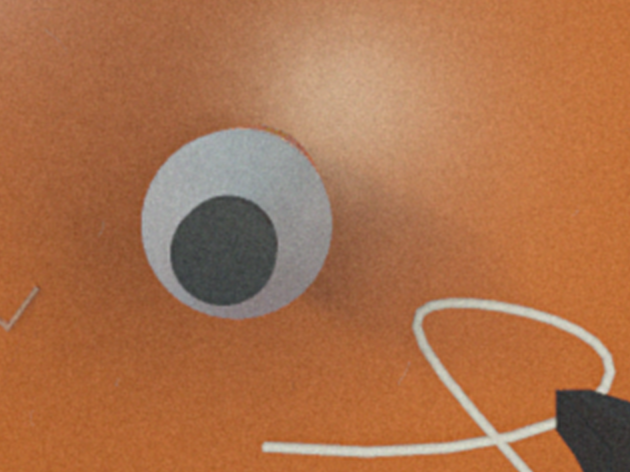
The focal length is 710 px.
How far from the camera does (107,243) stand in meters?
0.367

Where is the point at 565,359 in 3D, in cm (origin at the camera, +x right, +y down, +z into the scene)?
(13.2, 6.4, 38.5)

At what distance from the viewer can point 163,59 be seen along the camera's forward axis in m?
0.352

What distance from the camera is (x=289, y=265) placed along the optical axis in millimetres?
235

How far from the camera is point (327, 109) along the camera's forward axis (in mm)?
359

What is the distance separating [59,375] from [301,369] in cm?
12.3

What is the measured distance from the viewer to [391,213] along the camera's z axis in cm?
36.9

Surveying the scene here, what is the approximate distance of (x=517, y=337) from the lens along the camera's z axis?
0.382 m

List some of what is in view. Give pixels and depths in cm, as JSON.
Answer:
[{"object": "bottle", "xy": [233, 229], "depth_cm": 20.2}]

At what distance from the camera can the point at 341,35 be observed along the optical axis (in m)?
0.352

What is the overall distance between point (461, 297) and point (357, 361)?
64 millimetres

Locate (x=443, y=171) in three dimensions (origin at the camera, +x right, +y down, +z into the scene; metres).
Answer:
(0.066, -0.034, 0.366)

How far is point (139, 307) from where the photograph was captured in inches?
14.71
